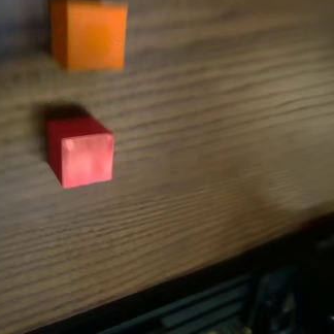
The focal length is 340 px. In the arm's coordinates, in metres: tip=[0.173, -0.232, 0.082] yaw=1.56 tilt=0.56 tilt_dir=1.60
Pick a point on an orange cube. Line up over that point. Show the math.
Orange cube: pixel (88, 31)
Spot straight below the gripper: (55, 167)
Error right in the picture ≈ 0.019 m
Error up in the picture ≈ 0.059 m
Picture right, in the arm's axes = (cos(yaw), sin(yaw)) = (cos(1.56), sin(1.56)) = (0.011, 1.000)
Picture up, in the arm's axes = (-sin(yaw), cos(yaw)) = (-1.000, 0.011)
Move = error right * picture right + error up * picture up = 0.019 * (0.011, 1.000) + 0.059 * (-1.000, 0.011) = (-0.059, 0.020) m
Target = tip + move = (0.173, -0.232) + (-0.059, 0.020) = (0.114, -0.212) m
Distance to move = sqrt((-0.059)^2 + 0.020^2) = 0.062 m
Lined up already (within 0.02 m)? 0.062 >= 0.02, so no
